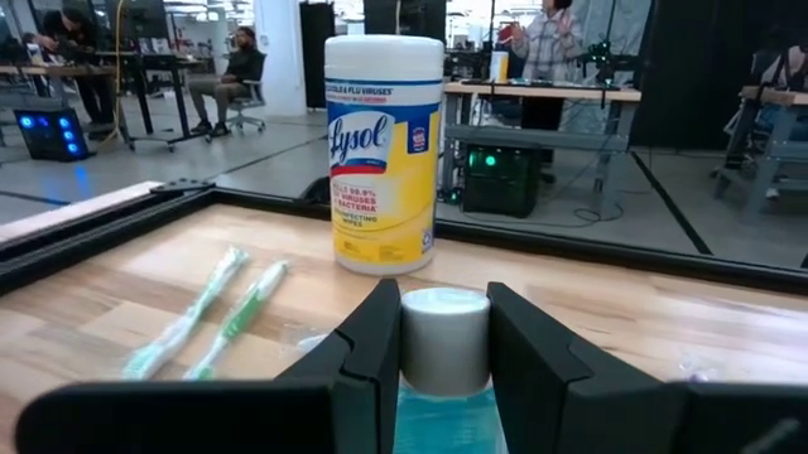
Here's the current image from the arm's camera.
Prompt: Along its longest axis, how long is the white Lysol wipes canister at (x=383, y=67) in cm?
Response: I'd guess 20.8 cm.

Prompt: To pick up the white Lysol wipes canister at (x=383, y=67), how wide is it across in cm?
Response: I'd estimate 9.6 cm.

